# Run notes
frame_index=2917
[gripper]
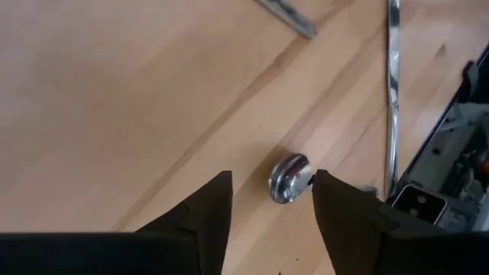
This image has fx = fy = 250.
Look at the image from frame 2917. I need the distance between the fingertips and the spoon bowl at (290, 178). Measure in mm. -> 65 millimetres.
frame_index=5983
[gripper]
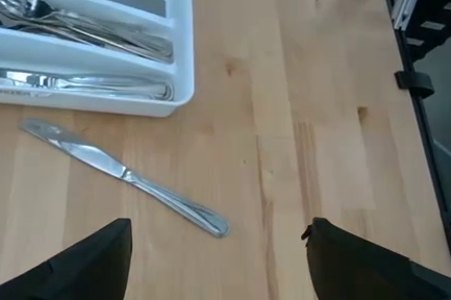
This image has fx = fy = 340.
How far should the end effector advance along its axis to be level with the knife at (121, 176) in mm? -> 198 millimetres.
